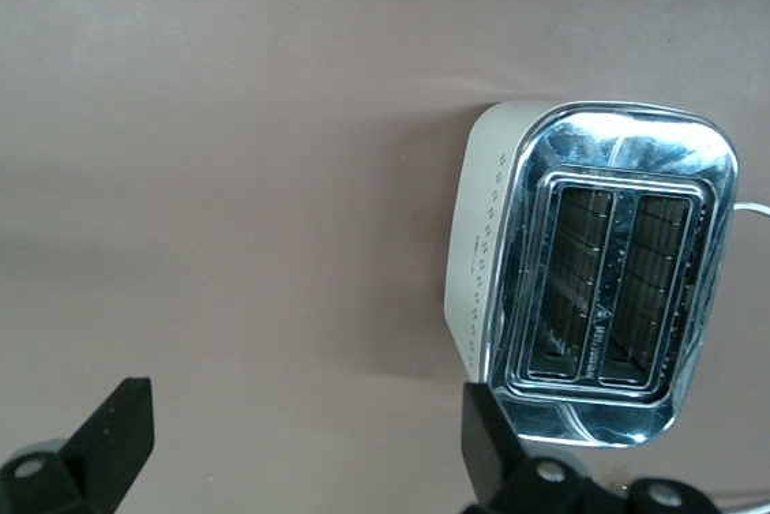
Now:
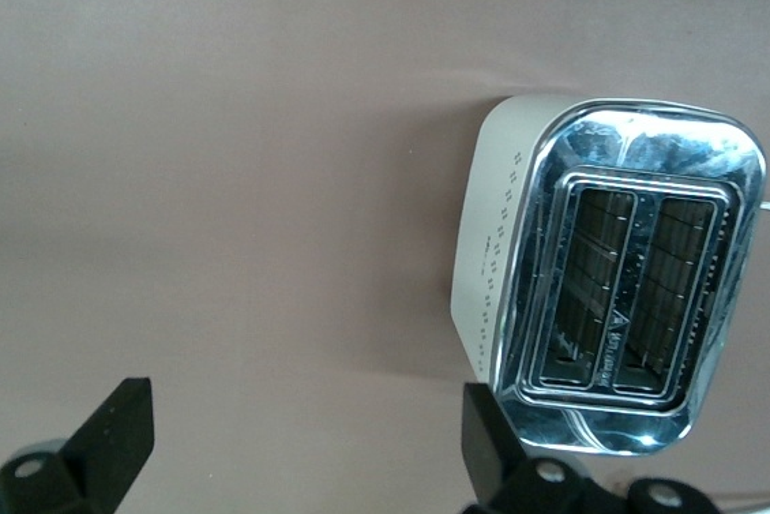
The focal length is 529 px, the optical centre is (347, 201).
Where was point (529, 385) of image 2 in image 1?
[517, 378]
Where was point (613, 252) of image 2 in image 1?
[596, 249]
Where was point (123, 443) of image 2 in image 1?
on the gripper
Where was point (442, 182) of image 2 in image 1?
[434, 186]
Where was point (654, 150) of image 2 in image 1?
[631, 149]
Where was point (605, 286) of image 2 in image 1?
[589, 282]
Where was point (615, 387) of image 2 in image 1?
[600, 380]
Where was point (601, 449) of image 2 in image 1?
[590, 440]
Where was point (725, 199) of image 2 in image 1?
[700, 196]
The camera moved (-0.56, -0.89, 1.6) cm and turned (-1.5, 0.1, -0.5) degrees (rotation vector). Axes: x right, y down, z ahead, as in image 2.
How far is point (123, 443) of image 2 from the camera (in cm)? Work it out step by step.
Same point in image 1: it moves with the camera, so can't triangulate
Depth: about 13.0 cm
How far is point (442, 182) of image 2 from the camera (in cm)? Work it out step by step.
Same point in image 1: (434, 186)
Lens distortion: small
Corrected for the turn = (434, 186) rotated by (1.5, -0.1, 0.5) degrees = (433, 173)
Parallax in x = 433 - 442 = -9 px, too small to triangulate
Depth: about 51.3 cm
